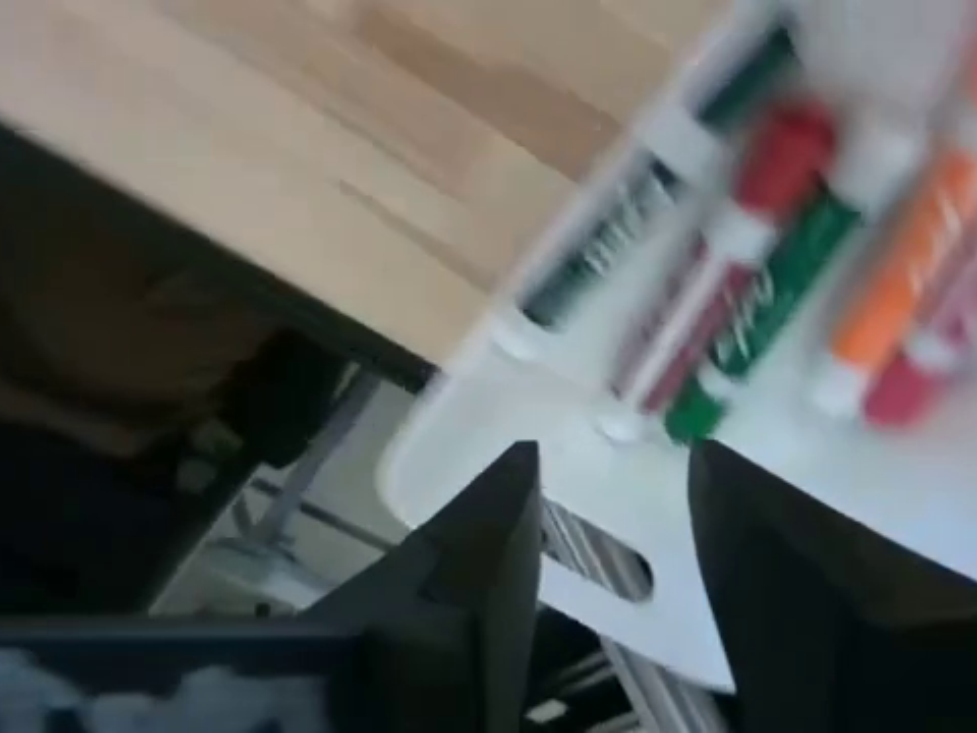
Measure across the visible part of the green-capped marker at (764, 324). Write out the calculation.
Actual size ~ 10.6 cm
Edge pixels: (687, 441), (897, 125)
Size in the image = sqrt((897 - 687)**2 + (441 - 125)**2) = 379 px
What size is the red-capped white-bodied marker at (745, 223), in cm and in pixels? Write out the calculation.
Actual size ~ 11.4 cm
Edge pixels: (614, 439), (818, 104)
Size in the image = sqrt((818 - 614)**2 + (439 - 104)**2) = 392 px
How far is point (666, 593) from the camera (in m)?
0.207
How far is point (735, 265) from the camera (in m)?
0.188
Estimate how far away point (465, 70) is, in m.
0.179
